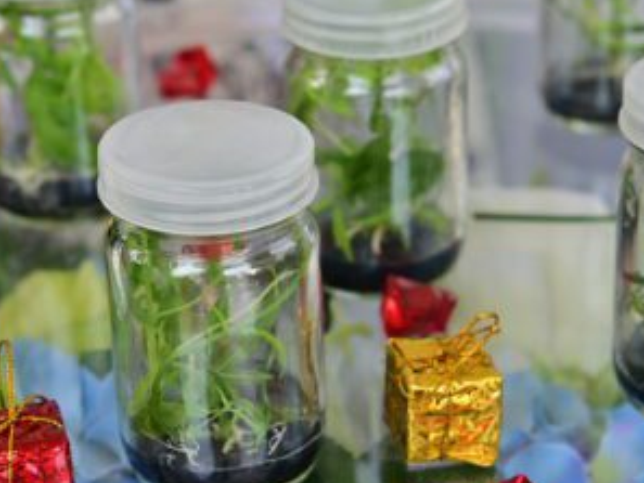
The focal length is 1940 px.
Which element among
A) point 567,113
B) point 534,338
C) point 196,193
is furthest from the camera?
point 567,113

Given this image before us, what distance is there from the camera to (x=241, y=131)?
2.63 feet

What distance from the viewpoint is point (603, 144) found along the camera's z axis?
3.70 ft

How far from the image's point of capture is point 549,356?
36.9 inches

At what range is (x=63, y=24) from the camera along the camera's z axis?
1012 millimetres

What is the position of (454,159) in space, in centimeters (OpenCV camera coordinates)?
(7, -4, 98)

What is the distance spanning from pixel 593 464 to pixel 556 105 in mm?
341

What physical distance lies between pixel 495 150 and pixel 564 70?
0.06 m

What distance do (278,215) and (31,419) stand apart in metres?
0.15

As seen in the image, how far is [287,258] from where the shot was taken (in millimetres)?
812

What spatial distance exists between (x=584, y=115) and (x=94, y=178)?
294 mm

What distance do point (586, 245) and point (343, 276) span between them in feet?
0.51

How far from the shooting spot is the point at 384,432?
889 millimetres

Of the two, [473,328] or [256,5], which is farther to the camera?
[256,5]

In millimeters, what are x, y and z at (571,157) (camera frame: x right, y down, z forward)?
(144, -49, 1121)

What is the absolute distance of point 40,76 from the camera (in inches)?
40.1

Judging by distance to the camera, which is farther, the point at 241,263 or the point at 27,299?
the point at 27,299

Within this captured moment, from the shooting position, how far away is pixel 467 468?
2.84ft

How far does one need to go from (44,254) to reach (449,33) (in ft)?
0.85

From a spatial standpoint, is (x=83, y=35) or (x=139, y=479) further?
(x=83, y=35)

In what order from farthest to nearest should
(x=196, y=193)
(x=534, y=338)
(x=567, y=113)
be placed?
(x=567, y=113) > (x=534, y=338) > (x=196, y=193)

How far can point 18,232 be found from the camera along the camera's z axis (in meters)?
1.06

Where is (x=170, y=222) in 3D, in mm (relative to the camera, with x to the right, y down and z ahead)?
(-60, -8, 764)
